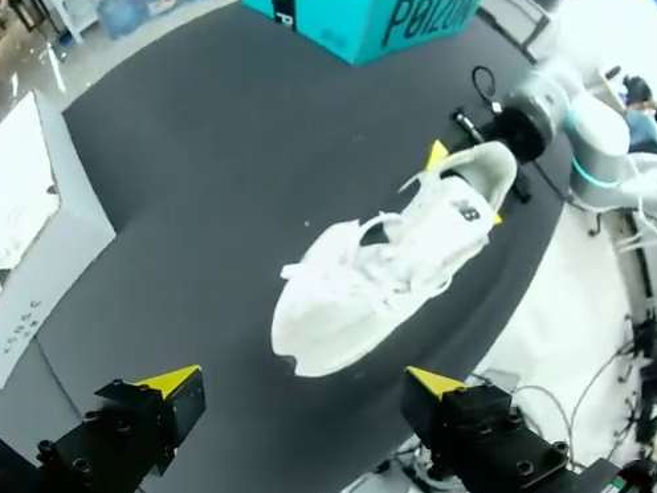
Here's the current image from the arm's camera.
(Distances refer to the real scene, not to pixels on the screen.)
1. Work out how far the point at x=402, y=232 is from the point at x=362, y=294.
2.2 inches
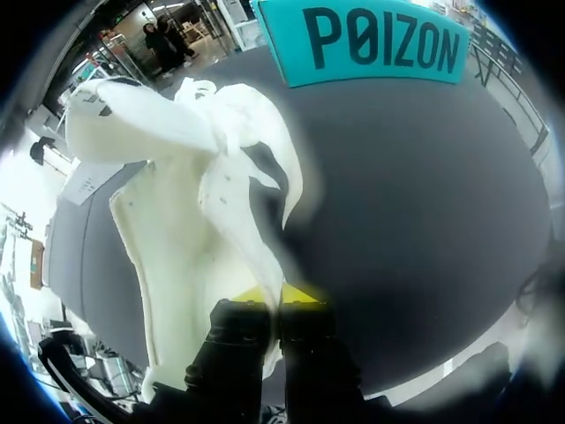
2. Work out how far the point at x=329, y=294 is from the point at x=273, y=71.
14.4 inches
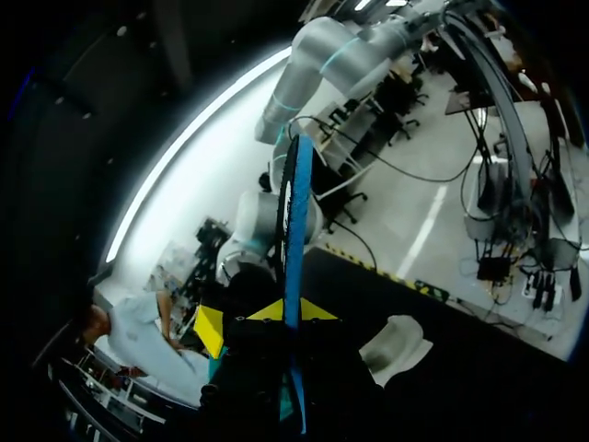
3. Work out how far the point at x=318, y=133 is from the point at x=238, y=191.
66.0 inches
